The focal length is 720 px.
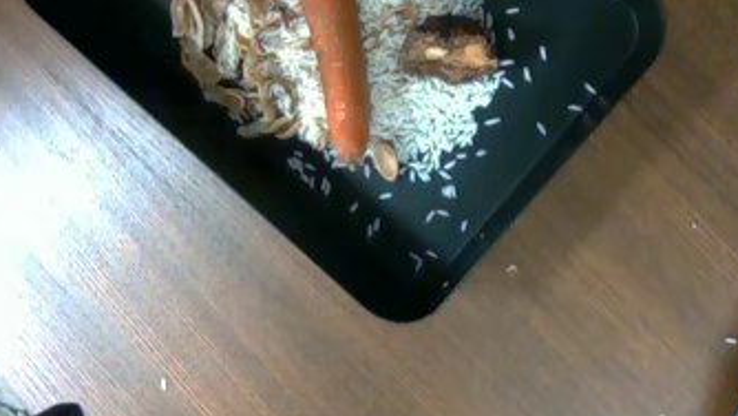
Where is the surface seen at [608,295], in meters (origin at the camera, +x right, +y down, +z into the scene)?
(0.115, 0.042, 0.335)

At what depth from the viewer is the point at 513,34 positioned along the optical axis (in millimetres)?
325

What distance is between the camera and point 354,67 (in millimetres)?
335

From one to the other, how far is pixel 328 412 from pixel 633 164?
21.2 cm

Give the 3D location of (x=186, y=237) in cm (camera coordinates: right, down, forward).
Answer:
(-10.0, 1.6, 41.3)

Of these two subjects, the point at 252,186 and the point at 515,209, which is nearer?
the point at 515,209

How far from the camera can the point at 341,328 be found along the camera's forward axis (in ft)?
1.279

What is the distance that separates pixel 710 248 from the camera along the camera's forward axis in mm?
315

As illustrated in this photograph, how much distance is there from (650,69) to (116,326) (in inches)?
13.02

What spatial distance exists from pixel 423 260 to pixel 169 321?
0.160m

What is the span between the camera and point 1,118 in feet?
1.447

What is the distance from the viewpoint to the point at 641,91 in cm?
31.2

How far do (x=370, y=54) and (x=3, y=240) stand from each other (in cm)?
26.6

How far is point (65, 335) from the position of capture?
456 mm

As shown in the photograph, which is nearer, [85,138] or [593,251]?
[593,251]

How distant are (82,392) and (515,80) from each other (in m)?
0.324

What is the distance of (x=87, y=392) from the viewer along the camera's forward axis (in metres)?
0.460

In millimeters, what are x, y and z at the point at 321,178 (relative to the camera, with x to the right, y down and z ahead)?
(-23, -15, 372)

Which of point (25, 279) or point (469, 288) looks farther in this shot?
point (25, 279)

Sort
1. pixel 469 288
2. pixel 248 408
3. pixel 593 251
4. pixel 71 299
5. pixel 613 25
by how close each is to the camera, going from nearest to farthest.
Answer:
pixel 613 25 → pixel 593 251 → pixel 469 288 → pixel 248 408 → pixel 71 299

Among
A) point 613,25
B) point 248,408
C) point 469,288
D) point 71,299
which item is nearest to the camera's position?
point 613,25

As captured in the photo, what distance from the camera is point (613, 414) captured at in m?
0.346

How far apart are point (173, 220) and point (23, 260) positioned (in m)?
0.111
